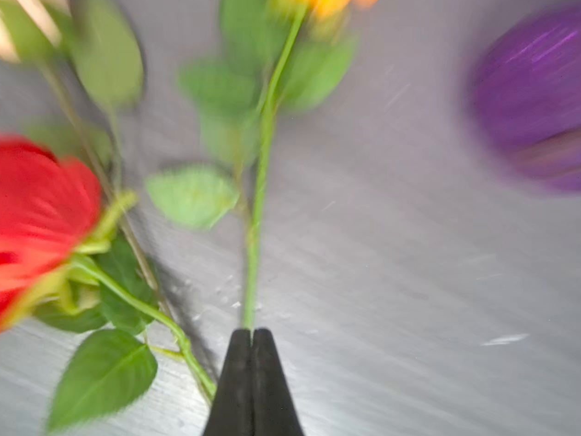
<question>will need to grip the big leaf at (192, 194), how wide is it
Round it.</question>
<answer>It's about 5 centimeters across.</answer>
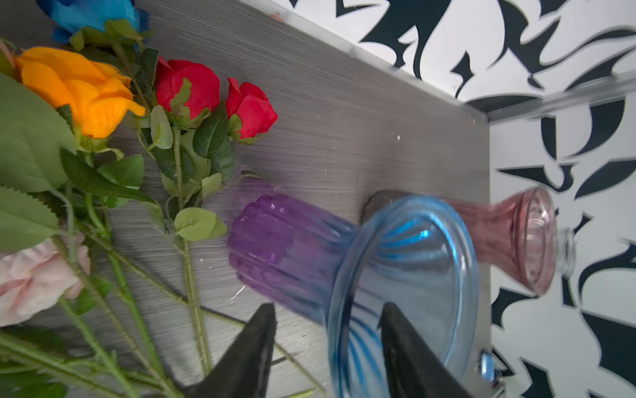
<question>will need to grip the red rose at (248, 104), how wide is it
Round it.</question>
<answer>It's about 4 centimeters across.</answer>
